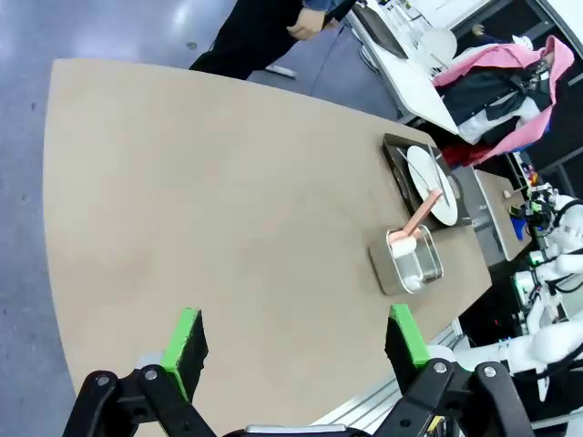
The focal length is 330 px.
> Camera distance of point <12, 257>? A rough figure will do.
84 centimeters
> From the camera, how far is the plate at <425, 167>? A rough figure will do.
94 centimeters
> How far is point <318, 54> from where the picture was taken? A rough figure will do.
254 centimeters
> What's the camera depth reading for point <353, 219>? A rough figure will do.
63 centimeters
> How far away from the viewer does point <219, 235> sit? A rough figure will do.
44 centimeters
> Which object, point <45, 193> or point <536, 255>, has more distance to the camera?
Point <536, 255>
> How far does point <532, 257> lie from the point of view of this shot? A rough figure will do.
196 centimeters
